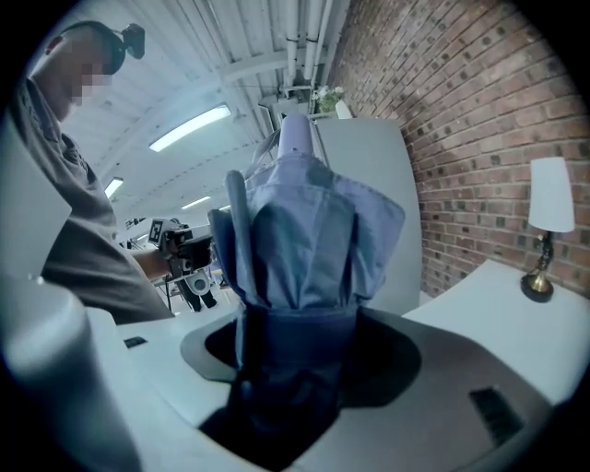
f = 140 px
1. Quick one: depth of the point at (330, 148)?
22.0 in
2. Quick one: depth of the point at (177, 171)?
97.2 in
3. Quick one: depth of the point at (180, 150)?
74.3 in
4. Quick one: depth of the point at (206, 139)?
77.6 in
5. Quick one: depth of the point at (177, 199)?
127.0 in
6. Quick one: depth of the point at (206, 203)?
146.7 in
